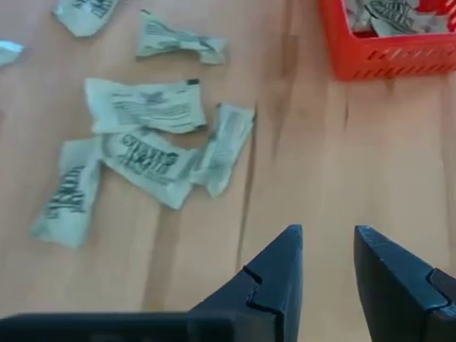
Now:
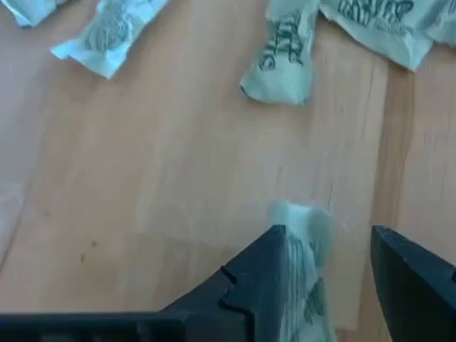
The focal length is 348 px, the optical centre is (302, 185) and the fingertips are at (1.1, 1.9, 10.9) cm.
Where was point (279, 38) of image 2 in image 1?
[62, 194]
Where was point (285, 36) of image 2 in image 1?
[67, 192]
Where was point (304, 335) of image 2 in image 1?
out of view
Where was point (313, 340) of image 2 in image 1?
out of view
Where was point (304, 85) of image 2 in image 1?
[83, 229]
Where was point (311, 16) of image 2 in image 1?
[93, 170]
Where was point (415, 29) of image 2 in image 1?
[176, 178]
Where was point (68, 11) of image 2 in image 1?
out of view
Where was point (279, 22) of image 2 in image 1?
[66, 176]
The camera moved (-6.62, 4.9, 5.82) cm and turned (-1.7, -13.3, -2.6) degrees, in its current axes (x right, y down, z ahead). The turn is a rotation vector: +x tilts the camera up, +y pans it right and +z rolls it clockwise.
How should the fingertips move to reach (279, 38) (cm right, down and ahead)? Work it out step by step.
Match in image 1: (62, 194)
Lens distortion: small
With the camera's turn undone = (62, 194) rotated by (1.7, 13.3, 2.6) degrees = (166, 175)
Shift in y = 175 - 38 = 137 px
Pixels from centre = 175 - 185 = -10 px
Depth = (focal length × move down - pixels from centre × move ahead) / shift = (348 × 4.9 - (-10) × 5.82) / 137 = (1705.2 - (-58.2)) / 137 = 1763.4 / 137 = 12.9 cm
Right of the camera = (x - centre x) × depth / focal length = (279 - 302) × 12.9 / 348 = -0.9 cm
Down from the camera = (y - centre y) × depth / focal length = (38 - 185) × 12.9 / 348 = -5.4 cm
Offset = (right, down, depth) - fingertips = (-0.9, -5.4, 12.9) - (1.1, 1.9, 10.9) = (-2.0, -7.3, 2.0) cm
Between the fingers? no
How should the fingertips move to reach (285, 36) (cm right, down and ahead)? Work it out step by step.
Match in image 1: (67, 192)
Lens distortion: small
With the camera's turn undone = (67, 192) rotated by (1.7, 13.3, 2.6) degrees = (170, 174)
Shift in y = 174 - 36 = 138 px
Pixels from centre = 174 - 185 = -11 px
Depth = (focal length × move down - pixels from centre × move ahead) / shift = (348 × 4.9 - (-11) × 5.82) / 138 = (1705.2 - (-64.02)) / 138 = 1769.22 / 138 = 12.8 cm
Right of the camera = (x - centre x) × depth / focal length = (285 - 302) × 12.8 / 348 = -0.6 cm
Down from the camera = (y - centre y) × depth / focal length = (36 - 185) × 12.8 / 348 = -5.5 cm
Offset = (right, down, depth) - fingertips = (-0.6, -5.5, 12.8) - (1.1, 1.9, 10.9) = (-1.7, -7.4, 1.9) cm
Between the fingers? no
